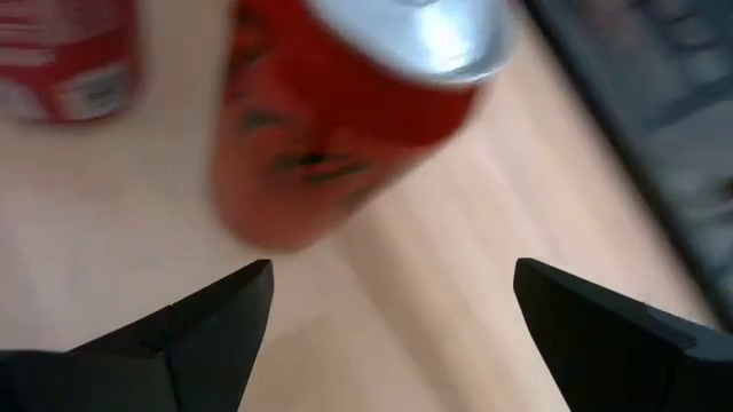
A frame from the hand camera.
Measure how far the red can at (333, 127) sits above or below the gripper's centerline in the wrist view. Report lengths in cm.
up by 4.3

What lateral offset separates the red can at (333, 127) from the gripper's fingertips? Report lengths in cm.
left by 1.8

From the camera, how far is the red can at (333, 127)? Report lengths in cm. Digits only.
8.6

